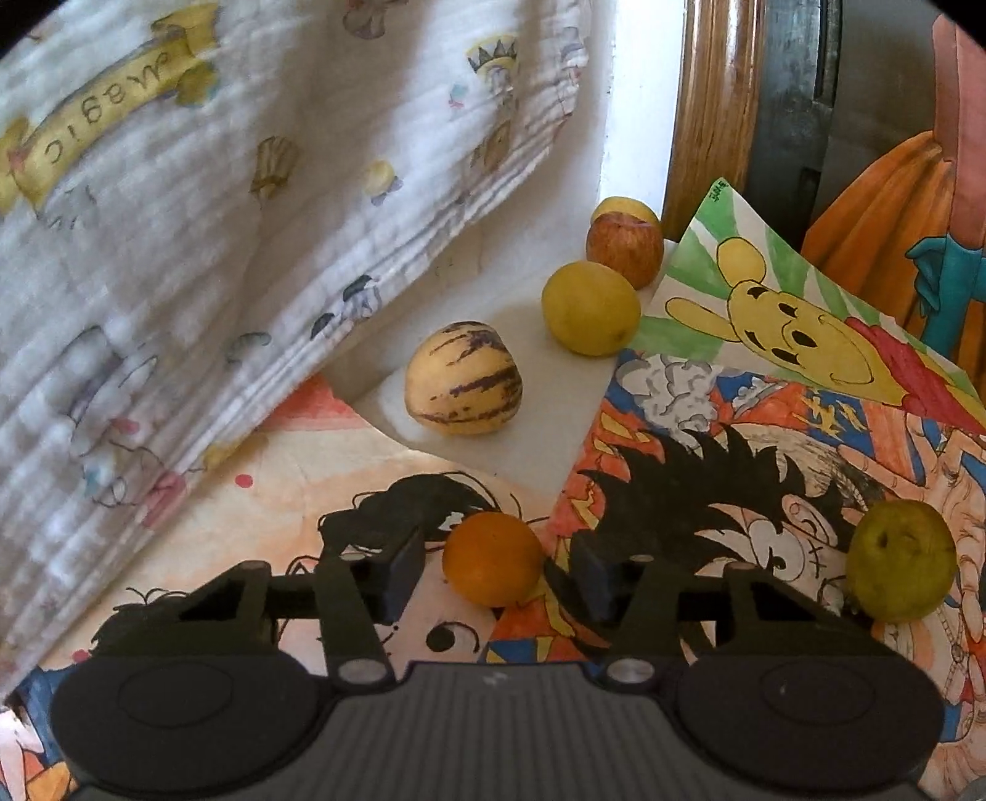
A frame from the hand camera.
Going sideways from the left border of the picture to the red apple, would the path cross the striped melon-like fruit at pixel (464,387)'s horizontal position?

yes

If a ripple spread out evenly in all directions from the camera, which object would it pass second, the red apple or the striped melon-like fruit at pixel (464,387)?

the red apple

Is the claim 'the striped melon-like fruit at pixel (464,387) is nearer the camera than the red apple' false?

no

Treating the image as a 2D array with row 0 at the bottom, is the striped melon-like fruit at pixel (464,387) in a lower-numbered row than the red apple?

yes

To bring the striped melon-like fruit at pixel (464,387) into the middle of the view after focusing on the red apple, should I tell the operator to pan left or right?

left

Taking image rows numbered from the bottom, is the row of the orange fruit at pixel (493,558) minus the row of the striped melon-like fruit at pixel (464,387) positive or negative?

negative

